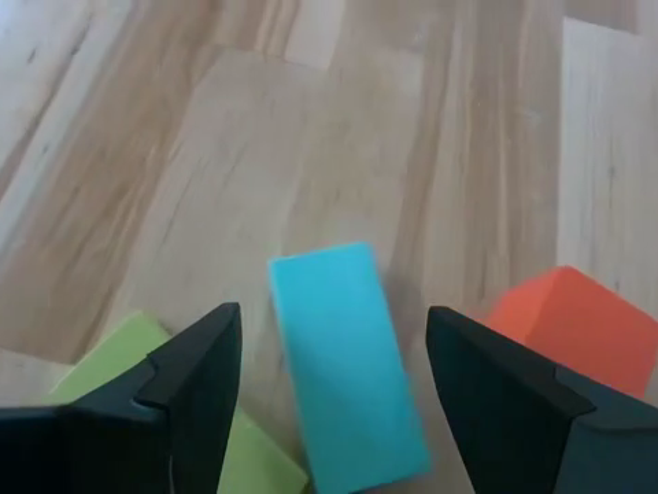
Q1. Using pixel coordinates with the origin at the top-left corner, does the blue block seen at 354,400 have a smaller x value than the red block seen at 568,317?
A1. Yes.

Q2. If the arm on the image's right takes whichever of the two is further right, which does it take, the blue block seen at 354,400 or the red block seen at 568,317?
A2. The red block.

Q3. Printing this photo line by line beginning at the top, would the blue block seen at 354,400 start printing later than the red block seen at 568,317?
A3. Yes.

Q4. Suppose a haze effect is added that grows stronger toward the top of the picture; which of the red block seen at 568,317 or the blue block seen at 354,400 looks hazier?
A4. The red block.

